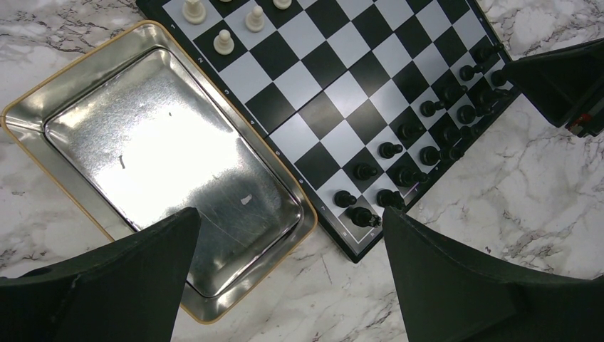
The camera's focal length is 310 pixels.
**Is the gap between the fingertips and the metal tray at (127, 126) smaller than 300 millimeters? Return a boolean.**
True

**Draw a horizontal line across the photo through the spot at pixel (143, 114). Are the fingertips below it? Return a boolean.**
True.

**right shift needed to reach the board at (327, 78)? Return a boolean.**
True

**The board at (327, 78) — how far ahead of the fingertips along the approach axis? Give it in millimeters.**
161 millimeters.

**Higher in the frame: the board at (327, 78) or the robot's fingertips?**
The board at (327, 78).

